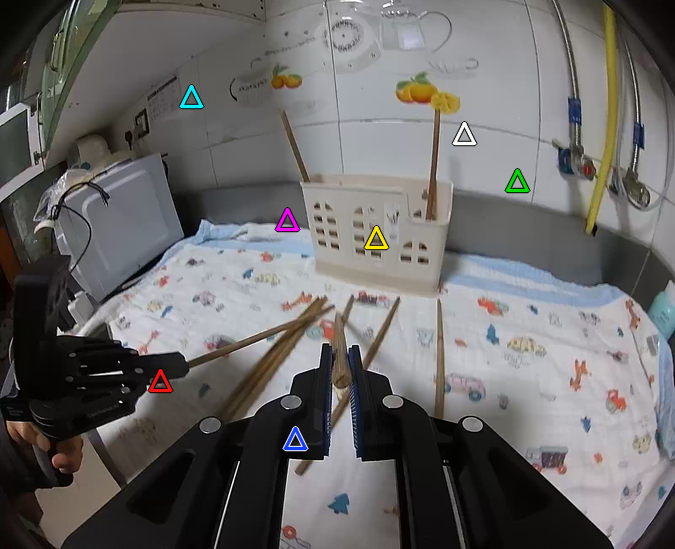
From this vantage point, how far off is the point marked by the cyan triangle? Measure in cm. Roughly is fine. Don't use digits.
Forty-two centimetres
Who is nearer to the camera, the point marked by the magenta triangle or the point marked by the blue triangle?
The point marked by the blue triangle
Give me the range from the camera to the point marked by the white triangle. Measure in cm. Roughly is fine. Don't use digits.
Thirty-one centimetres
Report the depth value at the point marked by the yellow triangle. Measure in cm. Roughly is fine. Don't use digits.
Thirty-two centimetres
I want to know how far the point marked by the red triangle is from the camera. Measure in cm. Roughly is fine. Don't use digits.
Seventeen centimetres
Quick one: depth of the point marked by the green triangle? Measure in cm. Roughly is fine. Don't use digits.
Thirty-one centimetres
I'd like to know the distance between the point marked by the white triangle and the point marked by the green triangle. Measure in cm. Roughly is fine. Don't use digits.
Eleven centimetres
